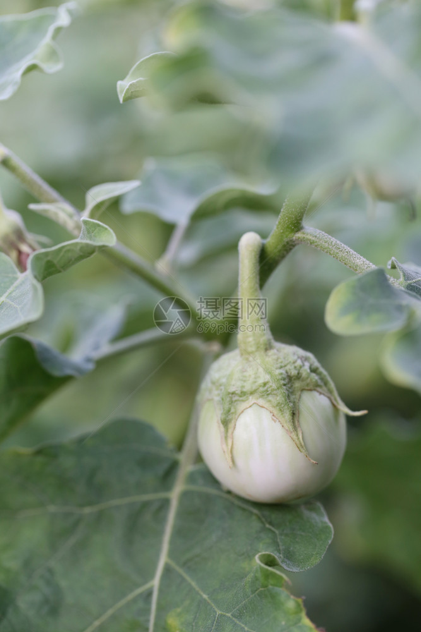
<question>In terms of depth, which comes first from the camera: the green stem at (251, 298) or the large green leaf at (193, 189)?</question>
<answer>the green stem</answer>
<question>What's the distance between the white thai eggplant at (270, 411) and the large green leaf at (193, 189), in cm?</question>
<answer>16.8 centimeters</answer>
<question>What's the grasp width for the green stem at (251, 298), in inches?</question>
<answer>0.3 inches</answer>
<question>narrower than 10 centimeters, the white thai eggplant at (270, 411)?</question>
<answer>yes</answer>
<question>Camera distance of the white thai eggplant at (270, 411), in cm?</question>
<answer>28.8 centimeters</answer>
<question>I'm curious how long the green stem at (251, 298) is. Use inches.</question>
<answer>1.5 inches</answer>
